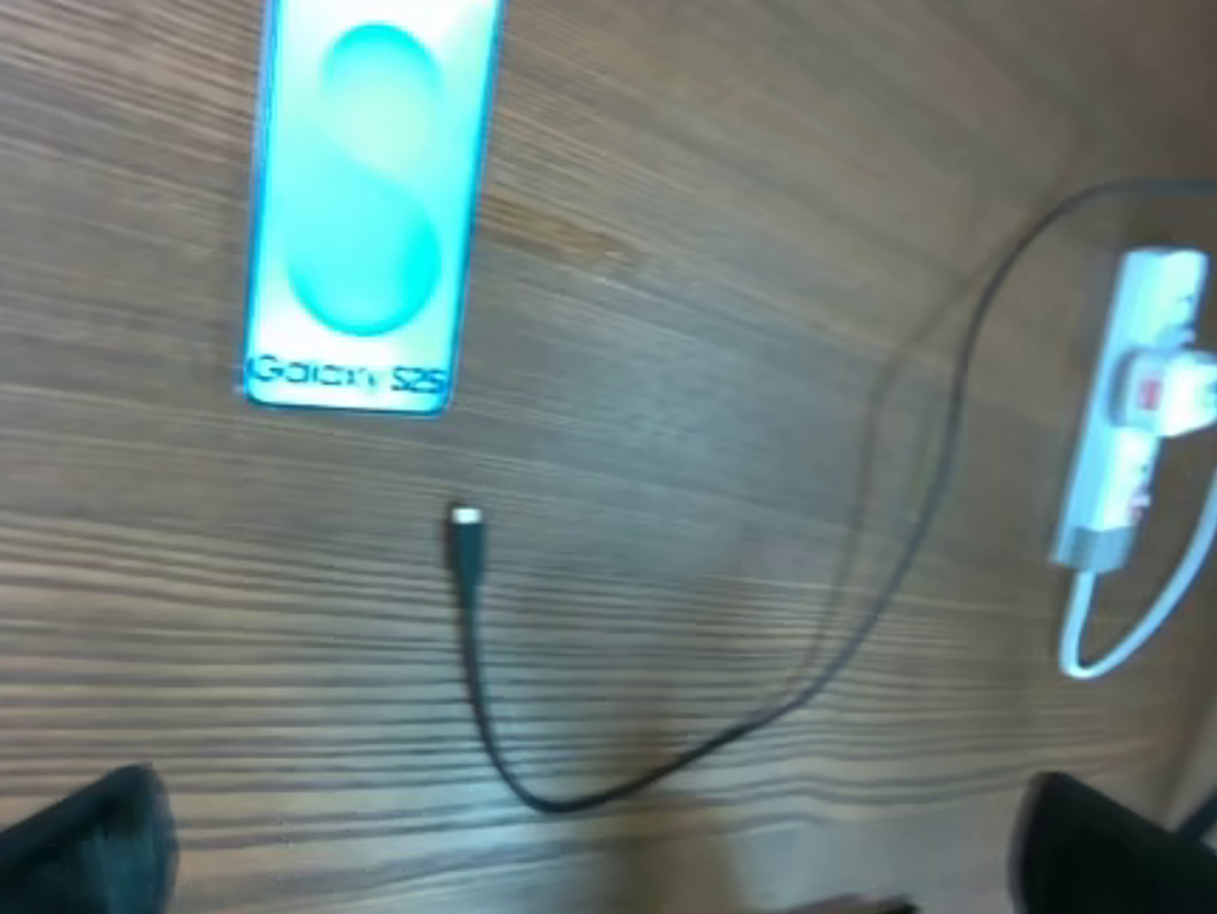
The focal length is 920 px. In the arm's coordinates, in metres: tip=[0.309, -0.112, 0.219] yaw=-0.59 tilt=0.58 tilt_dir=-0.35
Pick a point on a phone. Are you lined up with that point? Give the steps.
Phone: pixel (383, 46)
Spot straight below the gripper: (195, 394)
Gap right in the picture ≈ 0.064 m
Gap up in the picture ≈ 0.102 m
Picture right, in the arm's axes = (cos(yaw), sin(yaw)) = (cos(-0.59), sin(-0.59)) = (0.831, -0.556)
Picture up, in the arm's axes = (-sin(yaw), cos(yaw)) = (0.556, 0.831)
Move = gap right × picture right + gap up × picture up = 0.064 × (0.831, -0.556) + 0.102 × (0.556, 0.831) = (0.110, 0.049) m
New position = tip + move = (0.309, -0.112) + (0.110, 0.049) = (0.419, -0.063) m
Length of the move = √(0.110² + 0.049²) = 0.120 m
Lined up (within 0.02 m)? 0.120 ≥ 0.02, so no
